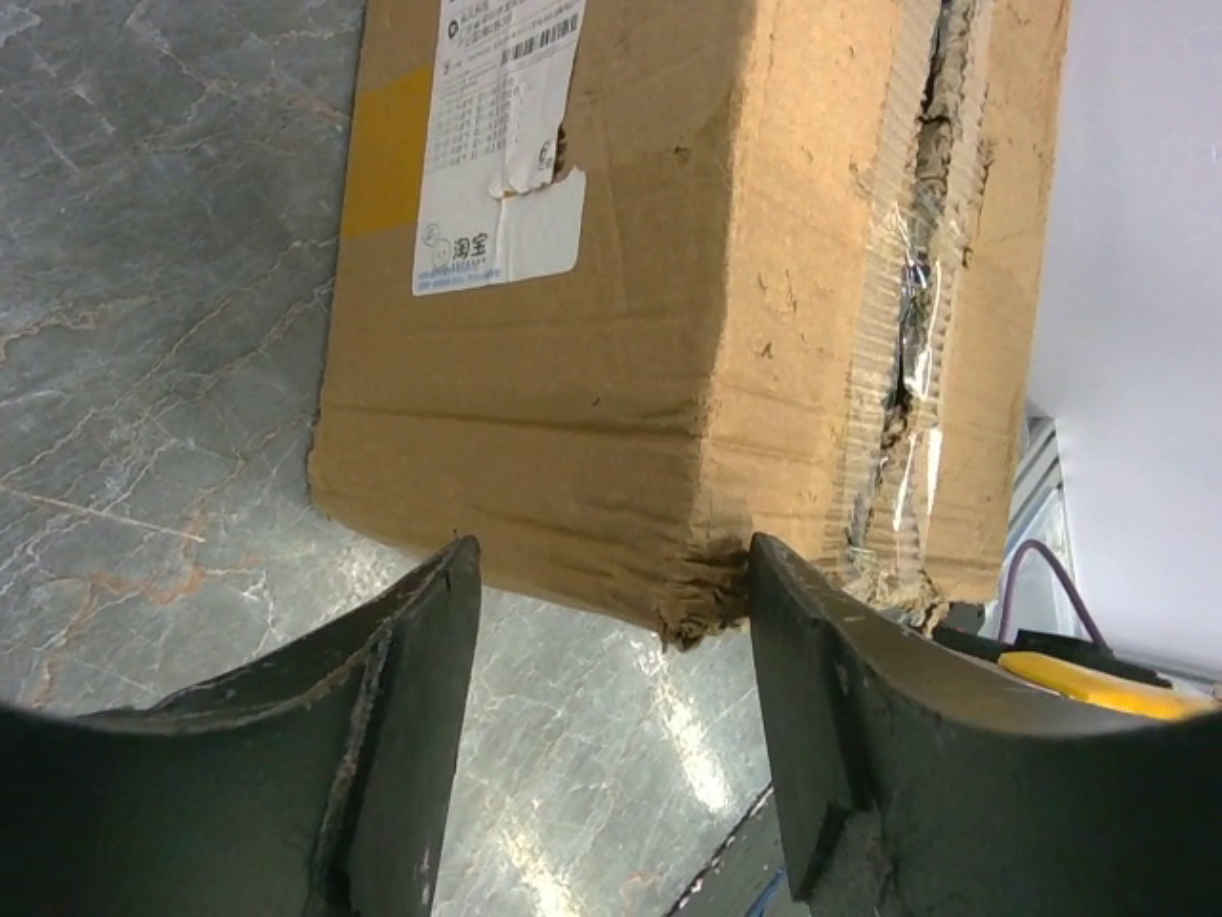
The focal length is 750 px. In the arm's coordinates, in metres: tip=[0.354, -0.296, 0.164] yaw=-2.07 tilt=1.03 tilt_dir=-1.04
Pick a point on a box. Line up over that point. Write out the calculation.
Box: pixel (718, 306)
Spot straight below the gripper: (611, 558)
Offset right in the picture ≈ 0.006 m
Offset up in the picture ≈ 0.047 m
Picture right, in the arm's axes = (cos(yaw), sin(yaw)) = (cos(-2.07), sin(-2.07)) = (-0.479, -0.878)
Picture up, in the arm's axes = (-sin(yaw), cos(yaw)) = (0.878, -0.479)
Move = offset right × picture right + offset up × picture up = 0.006 × (-0.479, -0.878) + 0.047 × (0.878, -0.479) = (0.038, -0.028) m
New position = tip + move = (0.354, -0.296) + (0.038, -0.028) = (0.392, -0.324) m
Distance to move = √(0.038² + (-0.028)²) = 0.047 m
Lined up to begin with (within 0.02 m)? 0.047 ≥ 0.02, so no
